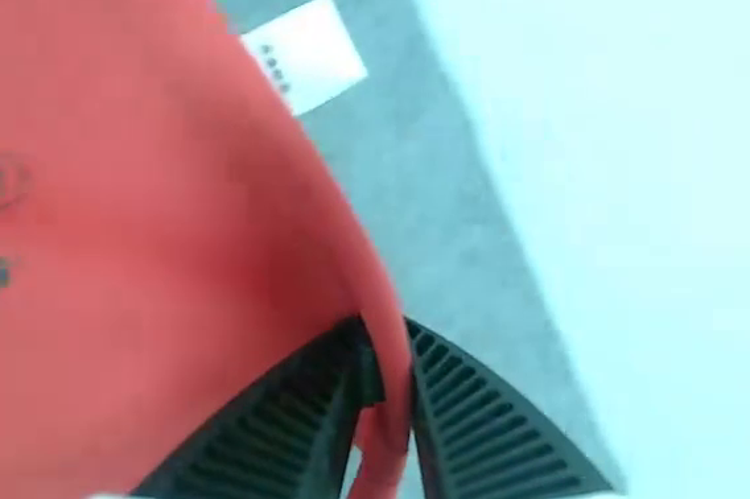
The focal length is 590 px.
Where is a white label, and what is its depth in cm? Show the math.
Pixel: (305, 56)
Endpoints: (284, 13), (327, 100)
Size in pixels = sqrt((327 - 284)^2 + (100 - 13)^2) = 97 px
Actual size ≈ 4.4 cm
Distance = focal length * actual size / size in pixels = 590 * 4.4 / 97 = 26.8 cm
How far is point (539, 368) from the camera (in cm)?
44.8
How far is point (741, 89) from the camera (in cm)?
29.5
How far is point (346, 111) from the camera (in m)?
0.302
